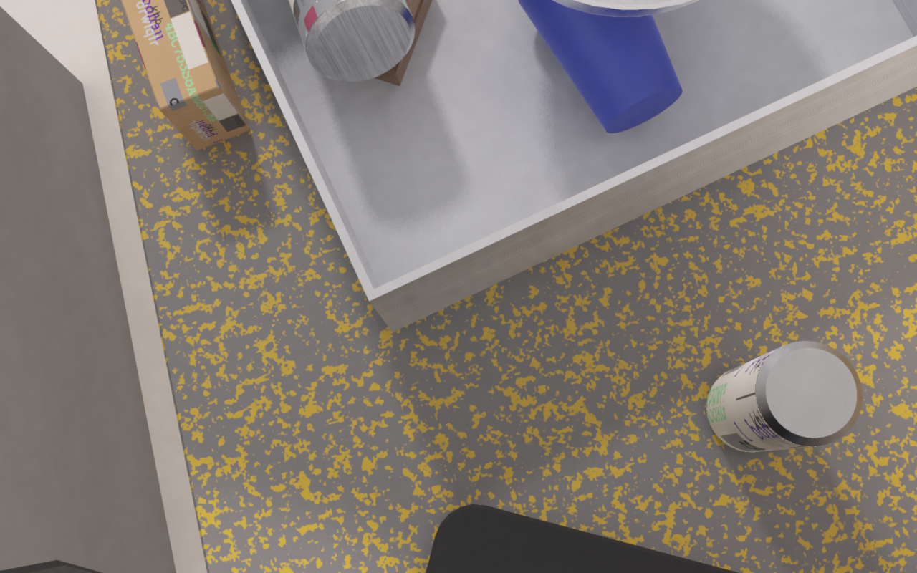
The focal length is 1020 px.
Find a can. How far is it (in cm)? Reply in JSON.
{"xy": [786, 400], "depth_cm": 51.0}
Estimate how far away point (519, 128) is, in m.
0.678
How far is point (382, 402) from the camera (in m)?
0.652
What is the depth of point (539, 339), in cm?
65.6
